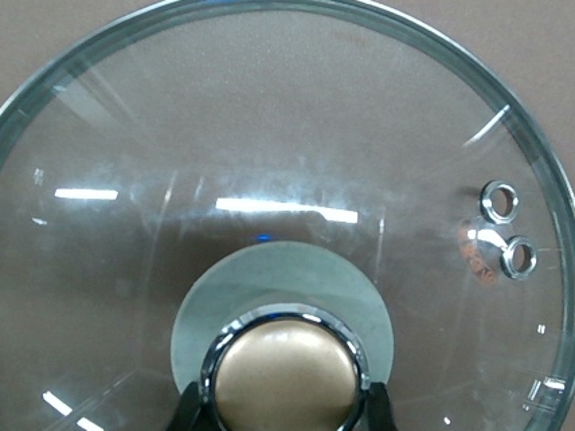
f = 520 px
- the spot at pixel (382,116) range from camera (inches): 8.1
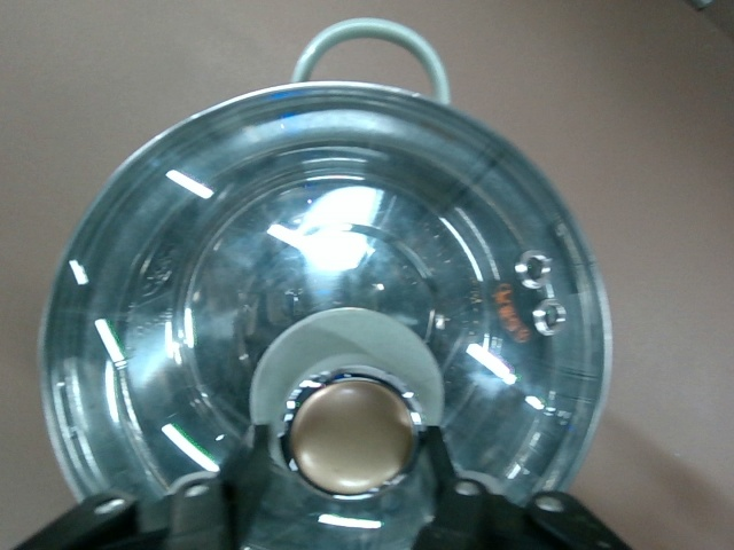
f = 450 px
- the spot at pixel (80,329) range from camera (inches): 7.2
